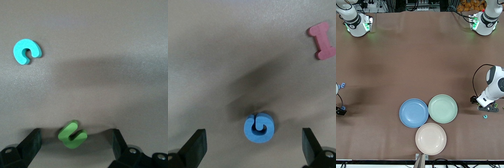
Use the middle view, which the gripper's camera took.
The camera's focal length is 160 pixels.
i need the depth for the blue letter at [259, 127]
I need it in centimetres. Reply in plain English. The blue letter at [259, 127] appears at a camera distance of 17.0 centimetres.
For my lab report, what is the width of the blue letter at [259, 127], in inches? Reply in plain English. The real width of the blue letter at [259, 127] is roughly 1.3 inches.
